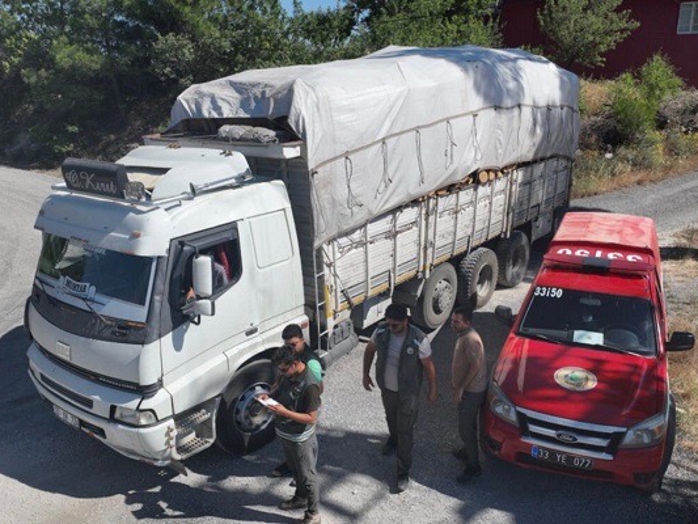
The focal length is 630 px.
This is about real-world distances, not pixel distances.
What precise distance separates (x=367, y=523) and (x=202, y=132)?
4.70 metres

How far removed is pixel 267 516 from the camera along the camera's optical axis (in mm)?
5370

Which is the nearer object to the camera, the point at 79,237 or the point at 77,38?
the point at 79,237

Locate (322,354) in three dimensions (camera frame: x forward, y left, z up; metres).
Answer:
(6.83, 0.29, -1.01)

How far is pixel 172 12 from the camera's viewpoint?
69.1ft

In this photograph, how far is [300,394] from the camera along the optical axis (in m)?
4.83

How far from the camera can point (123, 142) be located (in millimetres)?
23501

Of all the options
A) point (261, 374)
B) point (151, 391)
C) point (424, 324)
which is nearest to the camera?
point (151, 391)

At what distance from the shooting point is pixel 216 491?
569 cm

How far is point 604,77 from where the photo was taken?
2503 centimetres

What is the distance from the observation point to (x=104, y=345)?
5177 mm

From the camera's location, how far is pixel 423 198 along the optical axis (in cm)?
829

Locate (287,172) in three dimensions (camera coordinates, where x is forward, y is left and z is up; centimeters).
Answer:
(652, 64, 93)

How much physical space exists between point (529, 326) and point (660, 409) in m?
1.46

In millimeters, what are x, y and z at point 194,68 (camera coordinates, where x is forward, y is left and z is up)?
(22070, 5456, 6821)

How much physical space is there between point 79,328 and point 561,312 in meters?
4.63

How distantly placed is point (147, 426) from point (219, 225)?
181cm

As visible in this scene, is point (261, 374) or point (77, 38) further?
point (77, 38)

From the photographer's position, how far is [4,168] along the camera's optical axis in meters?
22.9

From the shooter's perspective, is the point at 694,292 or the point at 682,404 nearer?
the point at 682,404

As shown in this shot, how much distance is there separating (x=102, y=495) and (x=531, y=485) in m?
3.89

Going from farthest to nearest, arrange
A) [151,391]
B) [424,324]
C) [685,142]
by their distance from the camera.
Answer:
[685,142]
[424,324]
[151,391]

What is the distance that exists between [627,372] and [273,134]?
4.07 m
